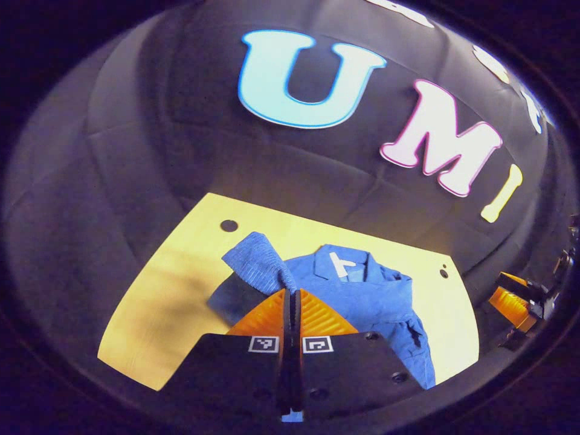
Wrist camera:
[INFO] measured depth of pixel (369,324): 350 mm.
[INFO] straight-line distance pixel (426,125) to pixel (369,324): 575 mm.
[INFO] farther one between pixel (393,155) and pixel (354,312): Pixel (393,155).
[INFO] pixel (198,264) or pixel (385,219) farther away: Pixel (385,219).
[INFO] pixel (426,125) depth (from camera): 353 mm.
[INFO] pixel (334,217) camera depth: 639 mm.
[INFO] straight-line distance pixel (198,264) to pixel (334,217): 450 mm.
